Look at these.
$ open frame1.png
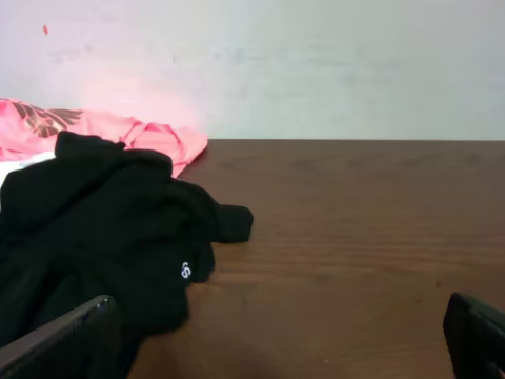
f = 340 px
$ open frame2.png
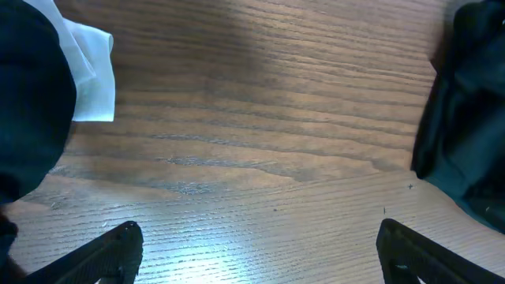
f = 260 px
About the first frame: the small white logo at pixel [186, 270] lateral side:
left
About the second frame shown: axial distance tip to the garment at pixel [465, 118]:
16 centimetres
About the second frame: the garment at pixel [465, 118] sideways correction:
right by 20 centimetres
